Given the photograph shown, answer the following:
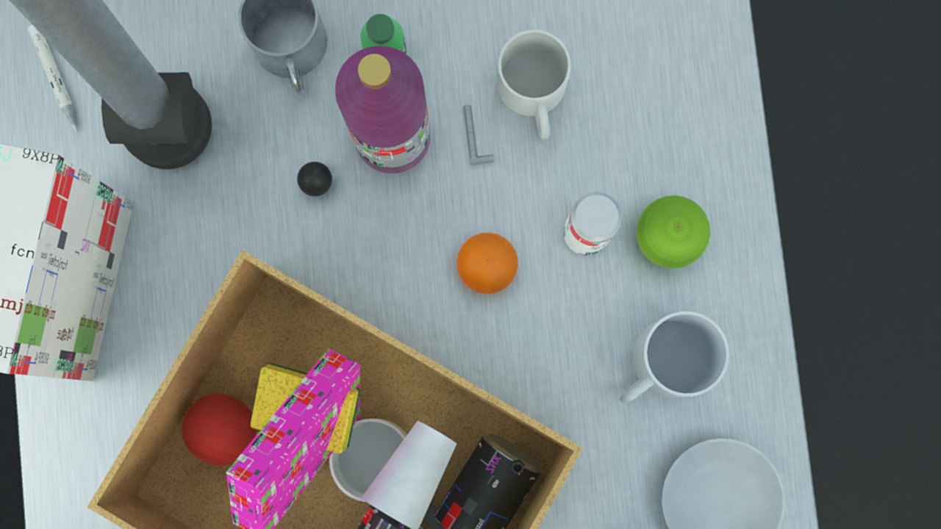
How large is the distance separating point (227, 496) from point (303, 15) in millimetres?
557

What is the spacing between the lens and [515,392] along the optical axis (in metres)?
1.58

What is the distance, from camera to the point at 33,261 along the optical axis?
4.274 feet

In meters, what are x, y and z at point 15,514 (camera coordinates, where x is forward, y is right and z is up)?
(2.230, -0.723, -0.398)

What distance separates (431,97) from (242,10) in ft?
0.78

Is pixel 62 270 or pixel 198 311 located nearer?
pixel 62 270

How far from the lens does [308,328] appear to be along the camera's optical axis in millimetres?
1589

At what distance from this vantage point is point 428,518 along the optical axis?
154.7 centimetres

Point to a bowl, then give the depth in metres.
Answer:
[723, 488], 1.569 metres

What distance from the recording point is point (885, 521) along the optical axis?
239.8 centimetres

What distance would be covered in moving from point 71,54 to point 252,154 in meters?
0.40

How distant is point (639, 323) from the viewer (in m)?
1.59

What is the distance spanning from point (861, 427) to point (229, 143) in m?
1.31

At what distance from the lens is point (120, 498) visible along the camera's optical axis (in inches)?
58.92

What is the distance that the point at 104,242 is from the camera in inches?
59.82

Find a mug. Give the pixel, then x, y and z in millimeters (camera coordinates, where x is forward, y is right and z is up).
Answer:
[678,357], at (1585, 235, -105)

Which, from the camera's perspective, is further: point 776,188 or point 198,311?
point 776,188

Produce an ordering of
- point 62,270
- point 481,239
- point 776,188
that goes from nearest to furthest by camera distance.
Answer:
point 62,270 → point 481,239 → point 776,188

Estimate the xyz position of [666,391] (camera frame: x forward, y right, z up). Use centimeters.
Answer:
(148.2, 20.7, -13.4)
